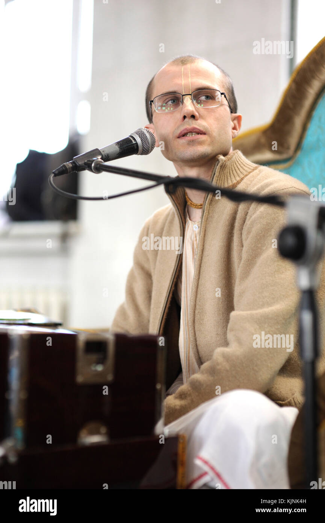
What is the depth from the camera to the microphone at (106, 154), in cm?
285.4
